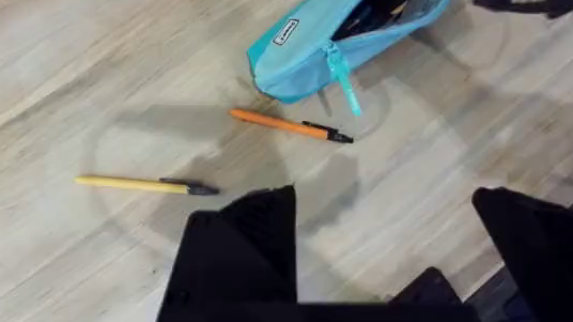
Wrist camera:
The camera sees pixel (325, 31) at a depth of 13.9 inches.
From where the picture was taken, the yellowish pen at (145, 185) is about 16.6 inches away.
The distance from the camera to the orange pen at (290, 126) comes out to 17.5 inches.
From the orange pen at (290, 126) to the yellowish pen at (145, 185) it is 6.7 inches.
The estimated depth of pixel (359, 288) from the camera is 18.8 inches.
Measured point to point, pixel (347, 179) and pixel (359, 288) are 5.4 inches apart.
The estimated depth of pixel (347, 179) from the camera is 18.5 inches.
